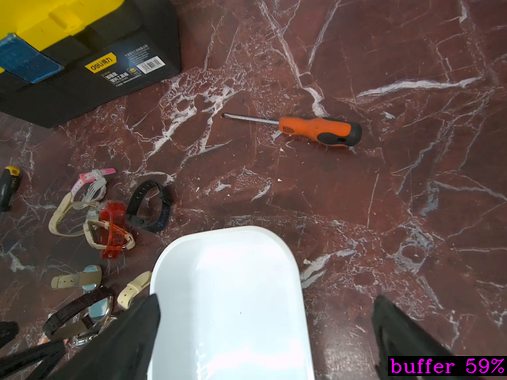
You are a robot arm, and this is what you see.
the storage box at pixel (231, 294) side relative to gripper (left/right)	Left
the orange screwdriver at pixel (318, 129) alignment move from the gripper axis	0.068 m to the right and 0.021 m up
